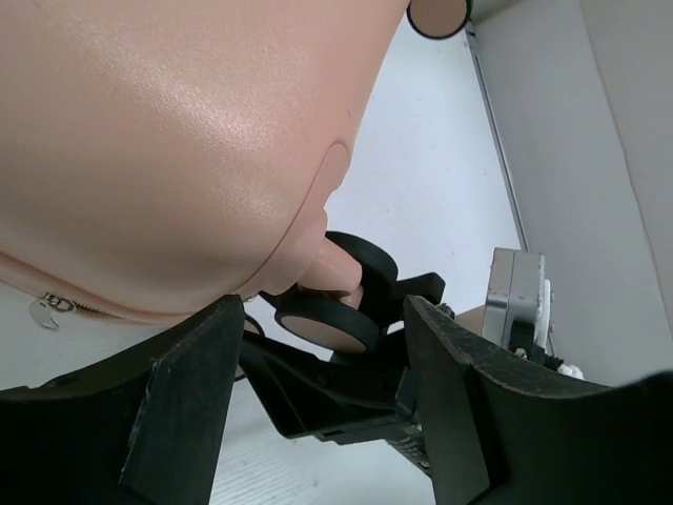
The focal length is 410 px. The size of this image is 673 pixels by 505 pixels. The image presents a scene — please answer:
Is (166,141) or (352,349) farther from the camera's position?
(352,349)

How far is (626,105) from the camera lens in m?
0.645

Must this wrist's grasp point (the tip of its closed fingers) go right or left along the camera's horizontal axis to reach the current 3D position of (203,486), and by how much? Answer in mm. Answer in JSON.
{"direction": "left", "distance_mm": 29}

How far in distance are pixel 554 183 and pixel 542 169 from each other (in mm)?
33

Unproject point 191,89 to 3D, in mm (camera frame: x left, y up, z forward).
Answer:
(51, 58, 141)

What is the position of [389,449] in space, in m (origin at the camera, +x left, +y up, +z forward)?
(-0.054, -0.205, 0.440)

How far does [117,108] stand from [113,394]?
0.098m

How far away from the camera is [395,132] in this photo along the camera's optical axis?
54.9 centimetres

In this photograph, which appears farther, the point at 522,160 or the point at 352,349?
the point at 522,160

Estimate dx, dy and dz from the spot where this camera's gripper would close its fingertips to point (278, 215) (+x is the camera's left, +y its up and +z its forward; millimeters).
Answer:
(18, 33, 13)

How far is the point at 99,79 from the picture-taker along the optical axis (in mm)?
125

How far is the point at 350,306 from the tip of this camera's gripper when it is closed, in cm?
6.5

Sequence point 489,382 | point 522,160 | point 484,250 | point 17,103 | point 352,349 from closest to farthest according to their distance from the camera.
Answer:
point 489,382, point 17,103, point 352,349, point 484,250, point 522,160

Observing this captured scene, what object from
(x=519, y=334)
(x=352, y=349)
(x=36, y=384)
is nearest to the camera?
(x=519, y=334)

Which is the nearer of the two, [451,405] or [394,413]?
[451,405]

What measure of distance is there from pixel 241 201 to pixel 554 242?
70.1 centimetres

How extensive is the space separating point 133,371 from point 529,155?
0.785 m

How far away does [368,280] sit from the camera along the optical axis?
0.226 m

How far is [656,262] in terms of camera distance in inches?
24.67

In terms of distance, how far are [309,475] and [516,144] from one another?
0.652 meters

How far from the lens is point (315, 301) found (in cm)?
20.9

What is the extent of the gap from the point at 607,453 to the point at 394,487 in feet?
1.481

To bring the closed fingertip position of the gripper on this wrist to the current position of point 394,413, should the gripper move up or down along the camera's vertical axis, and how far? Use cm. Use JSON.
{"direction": "down", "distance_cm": 5.5}

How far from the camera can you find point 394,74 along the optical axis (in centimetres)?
57.4

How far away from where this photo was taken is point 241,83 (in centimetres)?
15.4

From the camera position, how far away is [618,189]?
2.138ft

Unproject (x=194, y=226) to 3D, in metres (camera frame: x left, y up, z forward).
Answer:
(0.051, 0.011, 0.144)
